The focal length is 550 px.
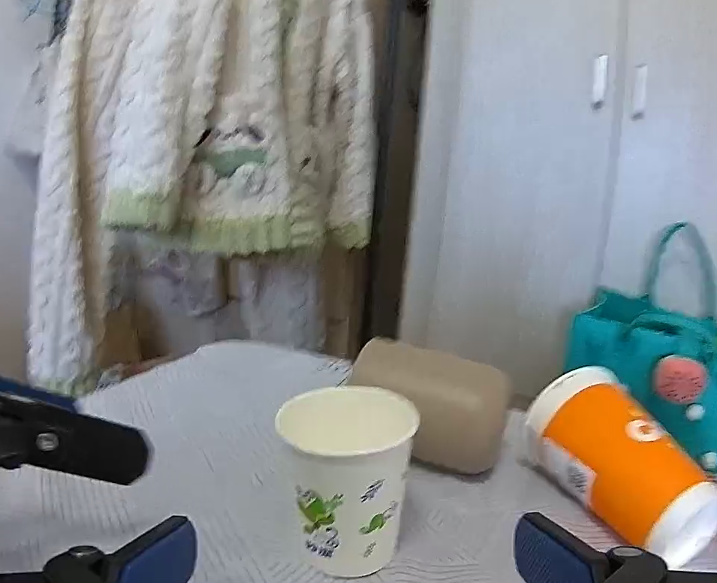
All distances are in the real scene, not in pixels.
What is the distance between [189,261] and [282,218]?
1.907ft

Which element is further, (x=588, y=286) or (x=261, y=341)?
(x=261, y=341)

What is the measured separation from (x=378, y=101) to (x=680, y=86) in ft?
1.85

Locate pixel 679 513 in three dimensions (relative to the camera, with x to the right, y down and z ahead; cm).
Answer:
(18.4, 11.7, 25.9)

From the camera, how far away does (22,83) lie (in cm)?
123.3

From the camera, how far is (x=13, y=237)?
1310 millimetres

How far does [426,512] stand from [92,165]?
0.89 m

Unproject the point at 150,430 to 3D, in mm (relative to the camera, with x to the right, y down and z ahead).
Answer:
(-155, 99, 386)

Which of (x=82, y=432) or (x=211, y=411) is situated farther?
(x=211, y=411)

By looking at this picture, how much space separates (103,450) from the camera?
14.0 centimetres

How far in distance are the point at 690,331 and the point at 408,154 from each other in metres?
0.79

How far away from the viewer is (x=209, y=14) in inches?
27.85

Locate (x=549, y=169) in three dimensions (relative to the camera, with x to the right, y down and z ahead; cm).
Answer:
(33.5, -22.6, 93.9)

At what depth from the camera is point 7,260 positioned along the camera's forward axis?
1306mm

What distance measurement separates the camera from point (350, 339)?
4.315 ft

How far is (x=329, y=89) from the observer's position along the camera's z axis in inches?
38.02

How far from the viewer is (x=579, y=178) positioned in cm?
92.0

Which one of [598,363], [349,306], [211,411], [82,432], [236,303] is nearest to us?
[82,432]

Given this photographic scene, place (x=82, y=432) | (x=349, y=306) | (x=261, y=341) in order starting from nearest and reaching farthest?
(x=82, y=432)
(x=261, y=341)
(x=349, y=306)

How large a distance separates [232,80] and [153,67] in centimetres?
12.5

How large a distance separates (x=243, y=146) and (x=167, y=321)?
0.88 meters

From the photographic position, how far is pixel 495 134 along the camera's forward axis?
96.6 centimetres
